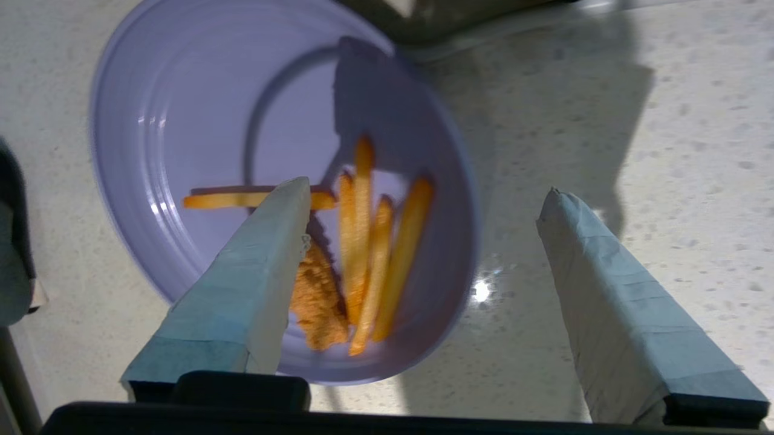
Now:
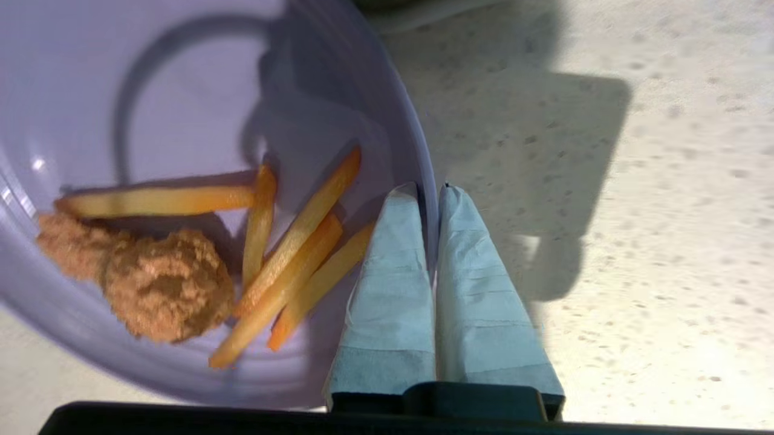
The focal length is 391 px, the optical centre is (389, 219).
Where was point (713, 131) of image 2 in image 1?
[720, 127]
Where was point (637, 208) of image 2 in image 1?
[653, 194]
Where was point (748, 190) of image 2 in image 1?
[756, 181]
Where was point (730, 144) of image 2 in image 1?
[736, 138]
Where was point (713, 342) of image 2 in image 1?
[731, 326]
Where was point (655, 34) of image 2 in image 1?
[664, 45]
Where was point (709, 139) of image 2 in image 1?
[716, 134]
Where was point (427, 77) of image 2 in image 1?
[475, 78]
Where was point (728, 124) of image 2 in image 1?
[733, 121]
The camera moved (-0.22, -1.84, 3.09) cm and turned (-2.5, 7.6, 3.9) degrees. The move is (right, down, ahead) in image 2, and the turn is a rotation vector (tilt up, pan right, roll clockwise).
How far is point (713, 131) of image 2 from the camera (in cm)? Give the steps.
In image 1: (720, 127)
Lens distortion: small
Without the rotation = (720, 127) rotated by (2.5, -7.6, -3.9) degrees = (636, 99)
Parallax in x = 636 - 713 = -77 px
Pixels from centre = 636 - 389 = 247 px
Depth = (focal length * move right - pixels from centre * move ahead) / parallax = (391 * (-0.22) - 247 * 3.09) / (-77) = (-86.02 - 763.23) / (-77) = -849.25 / (-77) = 11.0 cm
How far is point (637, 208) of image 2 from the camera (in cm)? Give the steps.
In image 1: (653, 194)
Lens distortion: small
Without the rotation = (653, 194) rotated by (2.5, -7.6, -3.9) degrees = (582, 164)
Parallax in x = 582 - 637 = -55 px
Pixels from centre = 582 - 389 = 193 px
Depth = (focal length * move right - pixels from centre * move ahead) / parallax = (391 * (-0.22) - 193 * 3.09) / (-55) = (-86.02 - 596.37) / (-55) = -682.39 / (-55) = 12.4 cm
